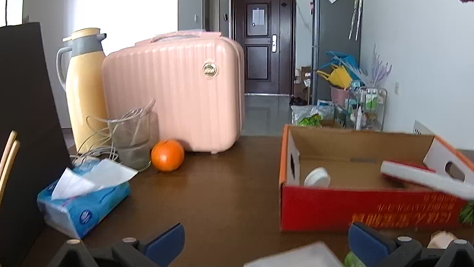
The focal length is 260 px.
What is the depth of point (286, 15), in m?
4.14
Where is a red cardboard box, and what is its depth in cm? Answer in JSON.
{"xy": [372, 210], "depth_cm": 29.4}
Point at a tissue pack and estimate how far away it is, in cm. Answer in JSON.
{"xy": [82, 203], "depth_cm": 28.4}
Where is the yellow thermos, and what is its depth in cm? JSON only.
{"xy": [84, 86], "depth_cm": 48.0}
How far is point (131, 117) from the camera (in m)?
0.43
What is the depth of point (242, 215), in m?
0.36
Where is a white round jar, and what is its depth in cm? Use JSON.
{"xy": [317, 178], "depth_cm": 38.0}
